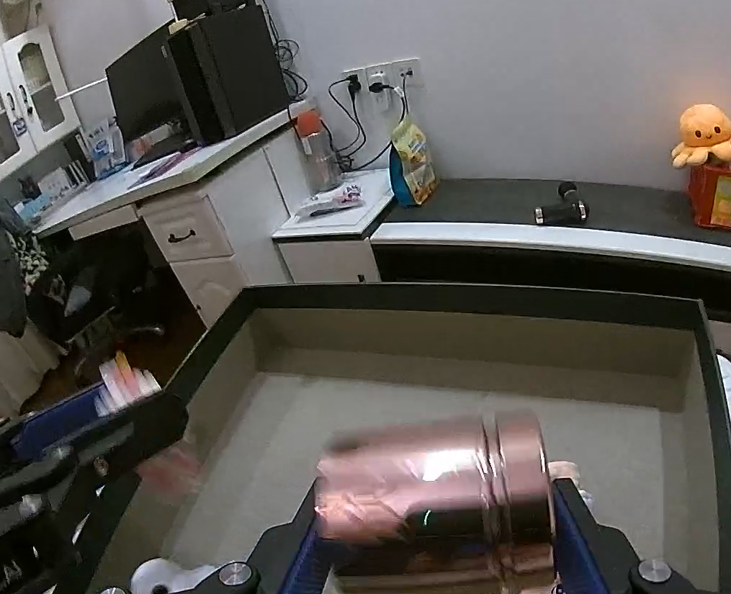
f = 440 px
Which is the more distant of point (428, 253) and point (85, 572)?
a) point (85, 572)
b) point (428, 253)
b
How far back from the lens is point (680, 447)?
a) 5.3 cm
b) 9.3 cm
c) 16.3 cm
c
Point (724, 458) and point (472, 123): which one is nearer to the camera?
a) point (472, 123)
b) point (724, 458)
b
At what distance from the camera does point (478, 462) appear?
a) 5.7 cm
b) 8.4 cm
b
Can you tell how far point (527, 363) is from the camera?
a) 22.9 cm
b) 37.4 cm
a
